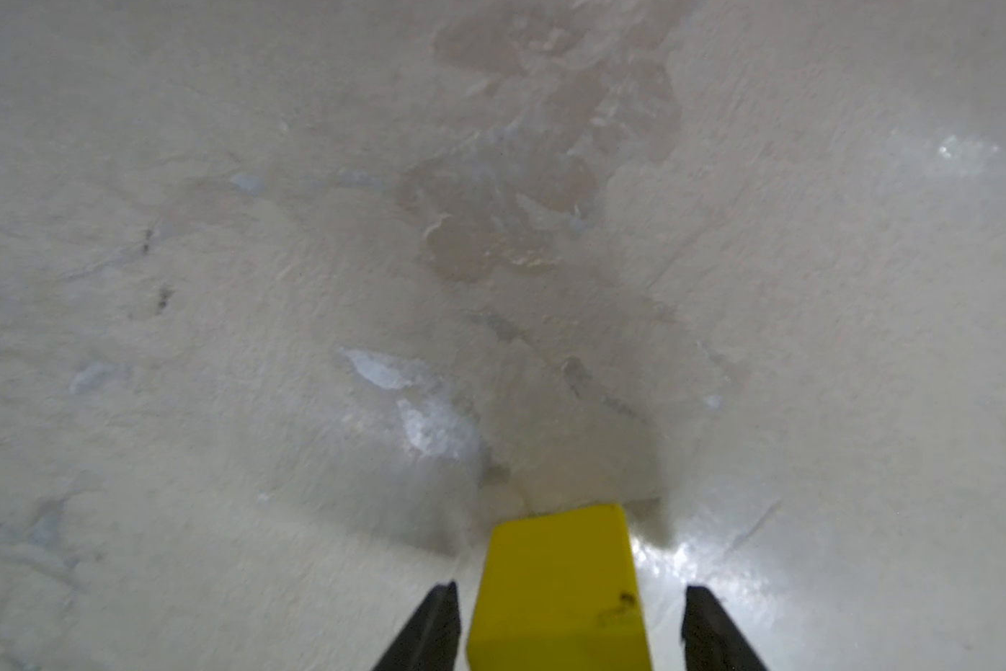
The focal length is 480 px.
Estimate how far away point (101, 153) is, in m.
0.10
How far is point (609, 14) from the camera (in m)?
0.09
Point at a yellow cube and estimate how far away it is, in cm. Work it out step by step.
Pixel: (558, 633)
Opposite edges: (467, 651), (642, 620)
Apparent size = √((642 - 467)² + (651 - 620)²) = 178 px
Physical size ≈ 2.9 cm
Depth = focal length · physical size / apparent size = 480 · 2.9 / 178 = 7.8 cm
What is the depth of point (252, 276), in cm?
10.0
